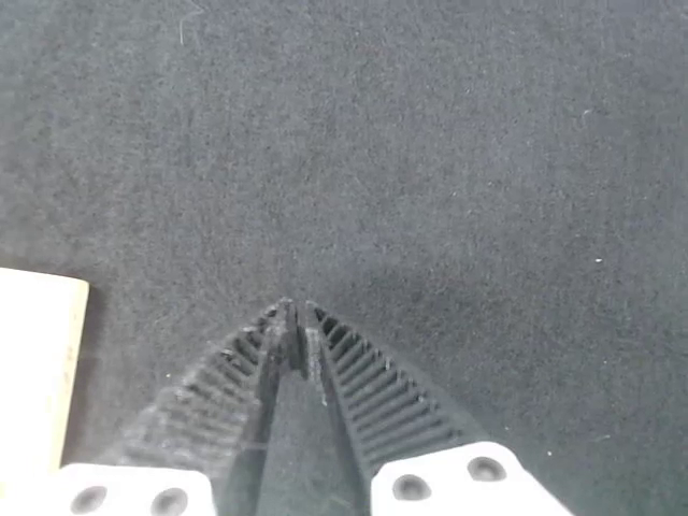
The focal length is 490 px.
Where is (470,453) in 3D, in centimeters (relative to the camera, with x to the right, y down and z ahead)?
(2.1, 3.3, 7.8)

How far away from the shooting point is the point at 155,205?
0.146 m

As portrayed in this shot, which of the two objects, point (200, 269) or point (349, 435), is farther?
point (200, 269)

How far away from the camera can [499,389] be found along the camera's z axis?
0.151 metres

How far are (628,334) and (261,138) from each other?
130 millimetres

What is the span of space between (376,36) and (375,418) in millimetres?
116

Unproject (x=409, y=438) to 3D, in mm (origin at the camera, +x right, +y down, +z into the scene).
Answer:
(12, 32, 84)

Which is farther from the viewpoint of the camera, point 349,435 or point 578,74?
point 578,74

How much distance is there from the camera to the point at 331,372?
101 millimetres

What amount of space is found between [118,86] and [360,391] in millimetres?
115

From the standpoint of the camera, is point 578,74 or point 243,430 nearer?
point 243,430

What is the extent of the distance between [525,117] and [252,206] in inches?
3.55

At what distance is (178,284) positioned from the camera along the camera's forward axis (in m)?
0.145

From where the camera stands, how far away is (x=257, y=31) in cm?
15.0

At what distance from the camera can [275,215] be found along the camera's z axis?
148 mm

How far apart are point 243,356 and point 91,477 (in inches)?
1.45

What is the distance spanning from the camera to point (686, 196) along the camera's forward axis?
15.8 cm

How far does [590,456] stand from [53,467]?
159 millimetres

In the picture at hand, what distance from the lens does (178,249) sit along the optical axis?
0.146 meters

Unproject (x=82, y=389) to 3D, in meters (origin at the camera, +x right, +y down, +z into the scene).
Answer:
(-0.074, 0.041, 0.142)

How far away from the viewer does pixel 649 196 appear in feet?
0.515
